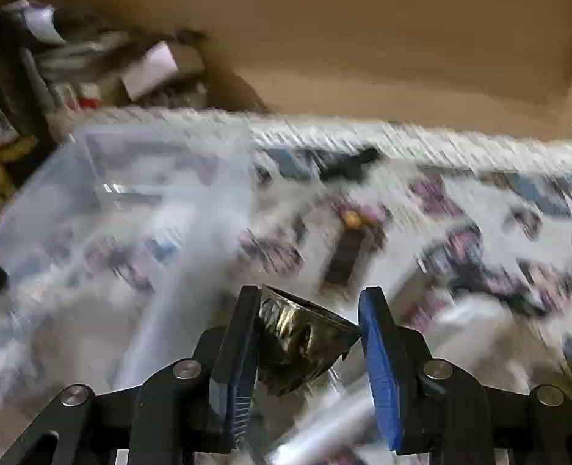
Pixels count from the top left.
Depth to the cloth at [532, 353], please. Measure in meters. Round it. 0.19 m.
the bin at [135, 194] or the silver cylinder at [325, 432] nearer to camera The silver cylinder.
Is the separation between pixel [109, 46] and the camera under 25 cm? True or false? False.
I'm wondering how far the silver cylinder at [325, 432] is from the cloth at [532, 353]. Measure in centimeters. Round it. 14 cm.
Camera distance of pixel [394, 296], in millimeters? 224 mm.
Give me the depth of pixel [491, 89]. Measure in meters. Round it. 0.35 m.
